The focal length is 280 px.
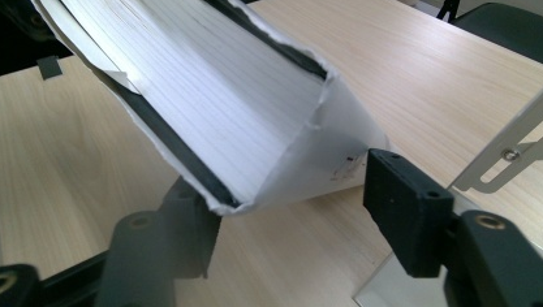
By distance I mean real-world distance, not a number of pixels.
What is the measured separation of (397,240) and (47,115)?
346mm

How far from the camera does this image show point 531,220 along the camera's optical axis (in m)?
0.228

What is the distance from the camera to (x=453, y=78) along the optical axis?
1.140ft

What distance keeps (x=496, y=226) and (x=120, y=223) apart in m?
0.087

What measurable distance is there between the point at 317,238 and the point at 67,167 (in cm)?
22.5

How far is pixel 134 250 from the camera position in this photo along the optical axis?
5.8 centimetres

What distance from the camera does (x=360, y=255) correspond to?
8.15 inches

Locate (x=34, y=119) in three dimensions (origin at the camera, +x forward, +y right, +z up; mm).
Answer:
(286, -242, 35)

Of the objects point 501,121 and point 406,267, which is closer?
point 406,267

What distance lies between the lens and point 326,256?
206 millimetres

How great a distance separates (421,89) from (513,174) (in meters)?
0.158

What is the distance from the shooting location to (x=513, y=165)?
0.648ft

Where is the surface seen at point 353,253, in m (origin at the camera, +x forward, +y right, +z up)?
(0.208, 0.060, -0.073)

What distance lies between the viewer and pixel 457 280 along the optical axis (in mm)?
67

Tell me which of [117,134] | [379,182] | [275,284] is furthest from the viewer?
[117,134]

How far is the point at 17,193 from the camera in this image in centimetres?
23.2

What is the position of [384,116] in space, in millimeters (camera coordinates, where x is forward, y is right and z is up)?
(301, 121, 40)

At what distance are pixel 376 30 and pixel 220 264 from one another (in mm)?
390

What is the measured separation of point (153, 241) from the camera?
0.200 feet

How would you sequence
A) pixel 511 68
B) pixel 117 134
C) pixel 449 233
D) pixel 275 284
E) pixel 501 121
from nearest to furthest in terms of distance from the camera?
1. pixel 449 233
2. pixel 275 284
3. pixel 117 134
4. pixel 501 121
5. pixel 511 68

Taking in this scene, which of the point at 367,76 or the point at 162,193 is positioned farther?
the point at 367,76

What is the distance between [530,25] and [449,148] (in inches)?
38.85
